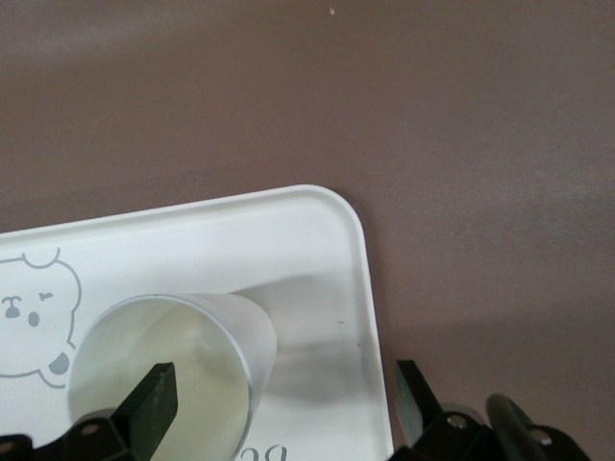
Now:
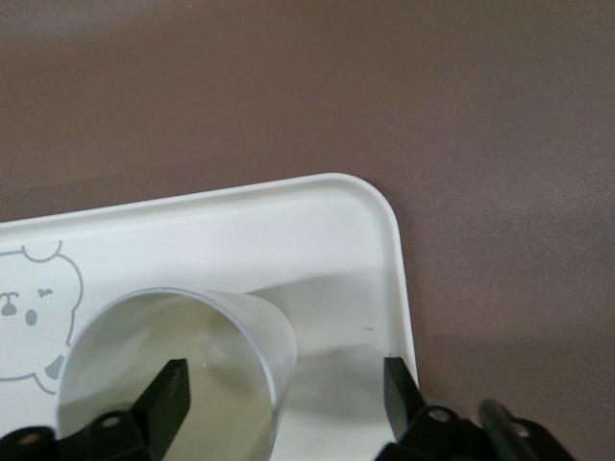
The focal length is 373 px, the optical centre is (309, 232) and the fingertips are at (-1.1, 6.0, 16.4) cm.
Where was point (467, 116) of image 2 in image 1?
[425, 131]
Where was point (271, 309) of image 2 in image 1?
[252, 308]
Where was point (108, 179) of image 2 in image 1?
[101, 190]
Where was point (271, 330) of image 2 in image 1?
[251, 329]
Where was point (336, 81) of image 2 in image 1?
[309, 98]
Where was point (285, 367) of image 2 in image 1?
[264, 361]
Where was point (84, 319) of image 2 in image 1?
[83, 320]
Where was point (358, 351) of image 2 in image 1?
[332, 341]
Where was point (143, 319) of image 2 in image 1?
[138, 319]
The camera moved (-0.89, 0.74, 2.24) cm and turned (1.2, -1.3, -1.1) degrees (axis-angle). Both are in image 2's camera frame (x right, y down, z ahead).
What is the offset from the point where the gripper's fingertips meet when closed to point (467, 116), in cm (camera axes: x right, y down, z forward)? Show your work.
Same point in image 1: (425, 131)
Lens distortion: small
Without the rotation = (425, 131) rotated by (-1.2, 1.3, 1.1) degrees = (436, 141)
Disparity in x = 436 - 467 = -31 px
Pixels from centre = 436 - 309 = 127 px
Depth = (focal length × move right - pixels from centre × move ahead) / disparity = (373 × (-0.89) - 127 × 2.24) / (-31) = (-331.97 - 284.48) / (-31) = -616.45 / (-31) = 19.9 cm
Right of the camera = (x - centre x) × depth / focal length = (467 - 309) × 19.9 / 373 = 8.4 cm
Down from the camera = (y - centre y) × depth / focal length = (116 - 232) × 19.9 / 373 = -6.2 cm
From the fingertips = (right, down, depth) - fingertips = (8.4, -6.2, 19.9) - (-1.1, 6.0, 16.4) = (9.5, -12.2, 3.5) cm
Is that point where the fingertips would close? no
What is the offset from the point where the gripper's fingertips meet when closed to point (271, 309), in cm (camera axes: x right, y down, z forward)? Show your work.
Same point in image 1: (252, 308)
Lens distortion: small
Without the rotation = (252, 308) rotated by (-1.2, 1.3, 1.1) degrees = (259, 315)
Disparity in x = 259 - 271 = -12 px
Pixels from centre = 259 - 309 = -50 px
Depth = (focal length × move right - pixels from centre × move ahead) / disparity = (373 × (-0.89) - (-50) × 2.24) / (-12) = (-331.97 - (-112)) / (-12) = -219.97 / (-12) = 18.3 cm
Right of the camera = (x - centre x) × depth / focal length = (271 - 309) × 18.3 / 373 = -1.9 cm
Down from the camera = (y - centre y) × depth / focal length = (309 - 232) × 18.3 / 373 = 3.8 cm
From the fingertips = (right, down, depth) - fingertips = (-1.9, 3.8, 18.3) - (-1.1, 6.0, 16.4) = (-0.8, -2.2, 1.9) cm
Is that point where the fingertips would close? no
